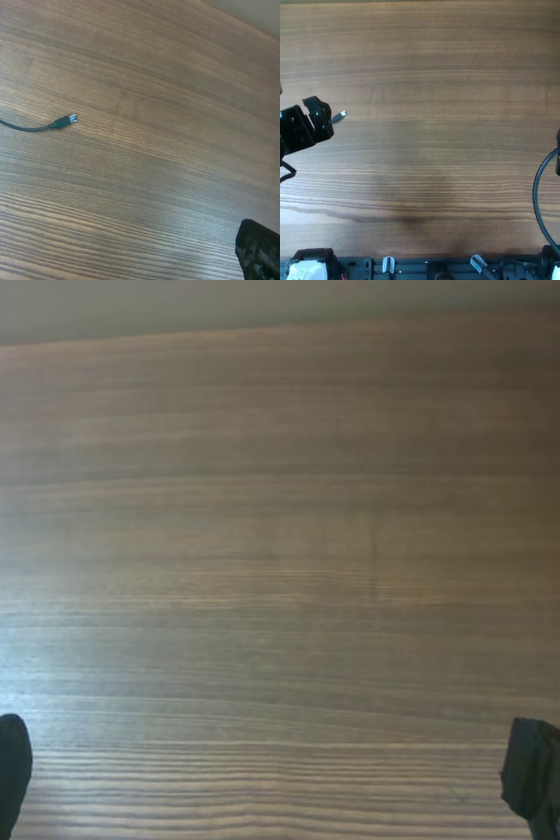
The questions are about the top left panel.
How far apart are the jaw tips and the plug @ [67, 120] in m?
Answer: ~0.338 metres
